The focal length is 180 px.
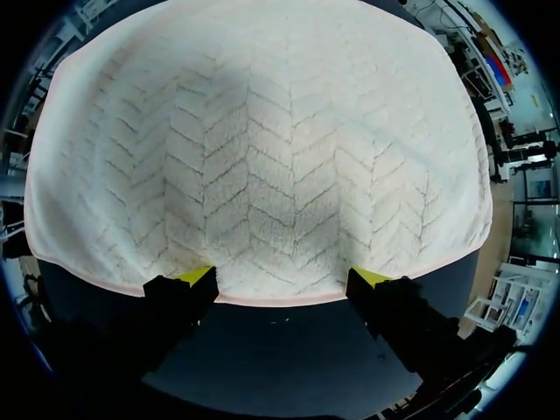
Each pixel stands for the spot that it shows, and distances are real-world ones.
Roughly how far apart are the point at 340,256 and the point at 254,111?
0.329 feet

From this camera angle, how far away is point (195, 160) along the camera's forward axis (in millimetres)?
94

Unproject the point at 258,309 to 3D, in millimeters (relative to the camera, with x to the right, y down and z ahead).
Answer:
(-16, 63, 103)

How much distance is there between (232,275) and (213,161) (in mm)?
64

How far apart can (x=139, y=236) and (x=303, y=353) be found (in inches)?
5.56

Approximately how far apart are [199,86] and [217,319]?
0.157m

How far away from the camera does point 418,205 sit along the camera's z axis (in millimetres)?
111

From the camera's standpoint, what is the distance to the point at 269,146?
0.099 metres

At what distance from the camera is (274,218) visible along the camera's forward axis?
98 millimetres

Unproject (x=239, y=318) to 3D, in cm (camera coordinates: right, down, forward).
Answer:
(-2.9, 7.1, 10.2)

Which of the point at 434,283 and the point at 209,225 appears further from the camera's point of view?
the point at 434,283

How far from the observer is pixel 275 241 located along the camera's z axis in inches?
3.88

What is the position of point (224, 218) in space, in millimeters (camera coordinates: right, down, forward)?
(-32, 5, 96)

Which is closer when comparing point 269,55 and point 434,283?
point 269,55

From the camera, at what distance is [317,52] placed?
0.105 metres

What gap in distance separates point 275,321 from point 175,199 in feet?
0.321

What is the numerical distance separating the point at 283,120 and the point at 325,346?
0.528 ft

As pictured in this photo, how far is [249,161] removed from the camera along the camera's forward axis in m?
0.097

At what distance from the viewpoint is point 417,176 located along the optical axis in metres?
0.111

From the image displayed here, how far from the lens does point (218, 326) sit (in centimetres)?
10.0

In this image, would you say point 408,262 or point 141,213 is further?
point 408,262
